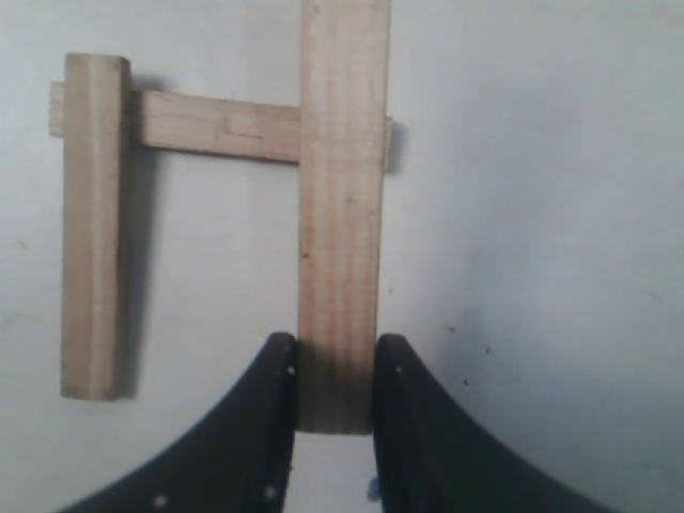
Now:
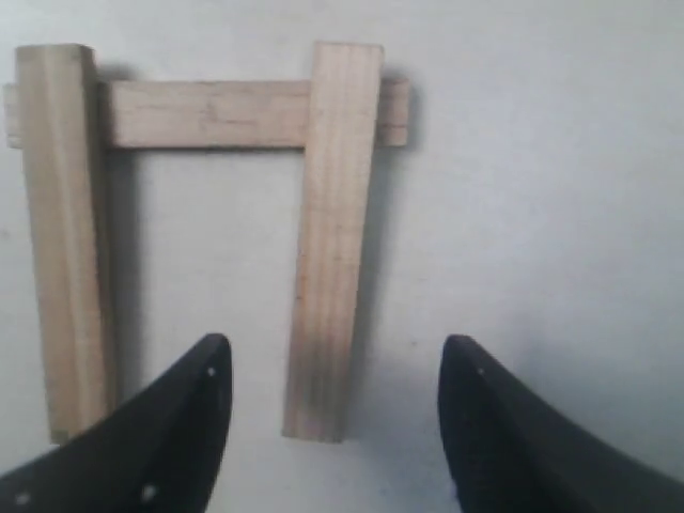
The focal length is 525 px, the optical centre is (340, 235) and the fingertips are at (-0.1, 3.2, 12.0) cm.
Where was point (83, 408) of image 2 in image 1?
[94, 367]
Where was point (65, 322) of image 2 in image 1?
[84, 290]
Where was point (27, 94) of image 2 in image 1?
[71, 93]
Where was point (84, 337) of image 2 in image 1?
[101, 304]
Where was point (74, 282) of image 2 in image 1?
[96, 256]
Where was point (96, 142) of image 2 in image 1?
[126, 139]
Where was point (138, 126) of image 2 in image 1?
[163, 129]
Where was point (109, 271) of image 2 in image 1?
[126, 247]
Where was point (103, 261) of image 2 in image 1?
[122, 238]
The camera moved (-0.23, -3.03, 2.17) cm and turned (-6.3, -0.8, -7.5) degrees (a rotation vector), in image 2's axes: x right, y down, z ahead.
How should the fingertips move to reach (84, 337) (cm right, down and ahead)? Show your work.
In image 1: (101, 304)
Lens distortion: small
With the camera's turn undone = (101, 304) rotated by (6.3, 0.8, 7.5) degrees = (108, 215)
Disparity in y = 215 - 337 = -122 px
Pixels from centre = 215 - 235 = -20 px
Depth = (focal length * move down - pixels from centre * move ahead) / disparity = (525 * (-3.03) - (-20) * 2.17) / (-122) = (-1590.75 - (-43.4)) / (-122) = -1547.35 / (-122) = 12.7 cm
Right of the camera = (x - centre x) * depth / focal length = (84 - 340) * 12.7 / 525 = -6.2 cm
Down from the camera = (y - centre y) * depth / focal length = (337 - 235) * 12.7 / 525 = 2.5 cm
Offset = (right, down, depth) - fingertips = (-6.2, 2.5, 12.7) - (-0.1, 3.2, 12.0) = (-6.1, -0.7, 0.7) cm
Between the fingers? no
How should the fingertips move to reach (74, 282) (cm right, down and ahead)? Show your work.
In image 1: (96, 256)
Lens distortion: small
With the camera's turn undone = (96, 256) rotated by (6.3, 0.8, 7.5) degrees = (107, 167)
Disparity in y = 167 - 282 = -115 px
Pixels from centre = 167 - 235 = -68 px
Depth = (focal length * move down - pixels from centre * move ahead) / disparity = (525 * (-3.03) - (-68) * 2.17) / (-115) = (-1590.75 - (-147.56)) / (-115) = -1443.19 / (-115) = 12.5 cm
Right of the camera = (x - centre x) * depth / focal length = (74 - 340) * 12.5 / 525 = -6.3 cm
Down from the camera = (y - centre y) * depth / focal length = (282 - 235) * 12.5 / 525 = 1.1 cm
Offset = (right, down, depth) - fingertips = (-6.3, 1.1, 12.5) - (-0.1, 3.2, 12.0) = (-6.2, -2.1, 0.5) cm
Between the fingers? no
